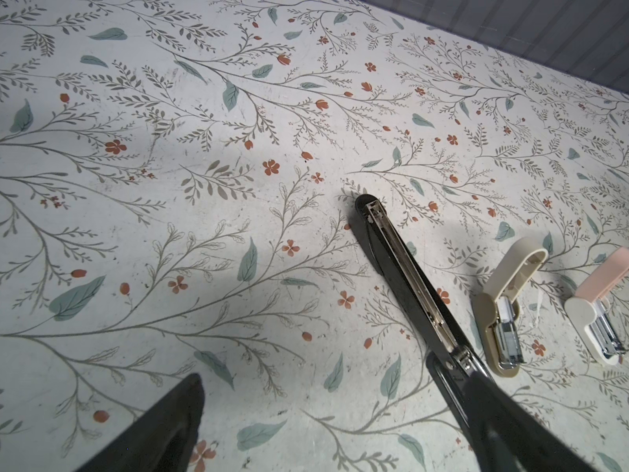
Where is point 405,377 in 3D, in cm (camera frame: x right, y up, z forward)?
(7.3, -10.5, 20.5)

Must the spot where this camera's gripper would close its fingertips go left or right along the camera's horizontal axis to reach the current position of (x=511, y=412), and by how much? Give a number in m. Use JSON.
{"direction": "right", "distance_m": 0.048}

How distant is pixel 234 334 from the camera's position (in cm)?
19.7

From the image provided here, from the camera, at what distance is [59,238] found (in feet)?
0.662

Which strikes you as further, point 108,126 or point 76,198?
point 108,126

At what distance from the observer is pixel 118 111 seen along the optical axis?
0.823 ft

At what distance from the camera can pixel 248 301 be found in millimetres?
207

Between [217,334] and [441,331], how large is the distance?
167 millimetres

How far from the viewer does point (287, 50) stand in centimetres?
33.1

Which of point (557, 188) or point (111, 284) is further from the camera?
point (557, 188)

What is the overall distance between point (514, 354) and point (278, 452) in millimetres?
198

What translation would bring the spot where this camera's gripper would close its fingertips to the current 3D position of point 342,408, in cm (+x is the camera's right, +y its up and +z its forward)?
(1.4, -6.5, 9.5)

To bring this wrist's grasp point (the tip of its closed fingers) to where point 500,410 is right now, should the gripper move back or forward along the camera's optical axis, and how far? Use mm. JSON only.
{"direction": "back", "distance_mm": 22}

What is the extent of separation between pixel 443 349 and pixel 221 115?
0.282 meters

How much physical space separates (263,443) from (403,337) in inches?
4.90

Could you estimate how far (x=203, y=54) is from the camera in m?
0.300

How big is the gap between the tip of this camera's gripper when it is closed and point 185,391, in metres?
0.047

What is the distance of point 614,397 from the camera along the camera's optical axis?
0.755ft

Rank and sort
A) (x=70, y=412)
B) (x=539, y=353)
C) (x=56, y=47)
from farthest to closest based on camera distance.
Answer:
(x=56, y=47) → (x=539, y=353) → (x=70, y=412)

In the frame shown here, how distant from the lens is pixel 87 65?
0.867 ft

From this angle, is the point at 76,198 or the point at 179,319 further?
the point at 76,198

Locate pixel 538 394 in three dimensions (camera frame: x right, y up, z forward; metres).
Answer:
(0.198, -0.131, 0.219)

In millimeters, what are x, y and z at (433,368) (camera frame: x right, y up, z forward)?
(96, -100, 207)

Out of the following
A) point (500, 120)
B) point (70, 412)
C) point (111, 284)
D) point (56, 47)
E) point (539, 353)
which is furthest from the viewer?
point (500, 120)

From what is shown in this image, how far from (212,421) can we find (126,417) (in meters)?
0.049

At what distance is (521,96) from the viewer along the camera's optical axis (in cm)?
40.4

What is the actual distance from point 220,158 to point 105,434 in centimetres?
20.0
